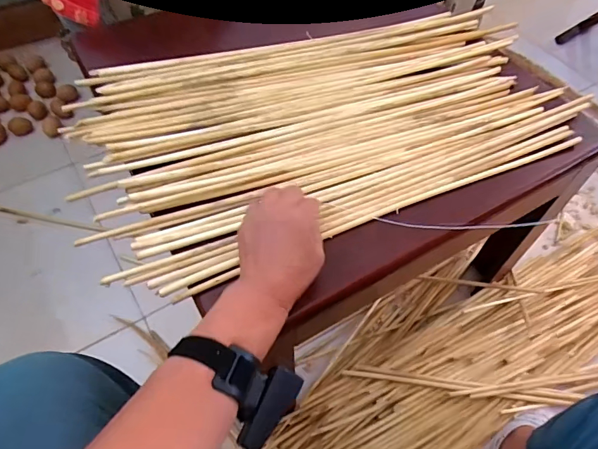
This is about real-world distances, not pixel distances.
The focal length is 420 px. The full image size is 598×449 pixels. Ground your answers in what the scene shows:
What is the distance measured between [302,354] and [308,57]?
1.858 feet

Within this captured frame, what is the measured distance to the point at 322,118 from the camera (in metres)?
0.579

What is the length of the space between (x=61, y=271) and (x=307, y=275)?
0.885m

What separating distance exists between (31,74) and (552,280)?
160.5 cm

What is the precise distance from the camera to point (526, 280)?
90.8cm

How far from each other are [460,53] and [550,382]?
0.617m

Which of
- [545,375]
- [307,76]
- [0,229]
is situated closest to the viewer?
[307,76]

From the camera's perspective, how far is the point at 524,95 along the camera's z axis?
608 mm

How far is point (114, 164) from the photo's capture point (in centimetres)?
53.9

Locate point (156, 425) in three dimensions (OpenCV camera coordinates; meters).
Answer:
(-0.093, 0.131, 0.277)

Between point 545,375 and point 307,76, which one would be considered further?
point 545,375

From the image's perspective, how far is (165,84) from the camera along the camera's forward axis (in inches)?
23.96

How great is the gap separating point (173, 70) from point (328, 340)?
577 millimetres

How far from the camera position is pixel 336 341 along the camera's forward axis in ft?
2.836

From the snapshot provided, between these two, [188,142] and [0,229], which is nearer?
[188,142]

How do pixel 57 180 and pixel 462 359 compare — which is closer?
pixel 462 359

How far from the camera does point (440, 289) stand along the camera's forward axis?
90.3 cm

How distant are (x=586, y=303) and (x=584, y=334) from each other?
0.075 m

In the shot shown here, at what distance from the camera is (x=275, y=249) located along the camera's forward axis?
378mm

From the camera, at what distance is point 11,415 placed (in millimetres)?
358

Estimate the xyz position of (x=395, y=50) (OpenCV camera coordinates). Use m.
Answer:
(0.149, -0.268, 0.659)

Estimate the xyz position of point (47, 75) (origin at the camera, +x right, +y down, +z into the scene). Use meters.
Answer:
(-0.791, -0.467, 1.393)

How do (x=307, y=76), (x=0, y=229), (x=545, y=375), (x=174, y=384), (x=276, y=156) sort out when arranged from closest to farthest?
(x=174, y=384), (x=276, y=156), (x=307, y=76), (x=545, y=375), (x=0, y=229)
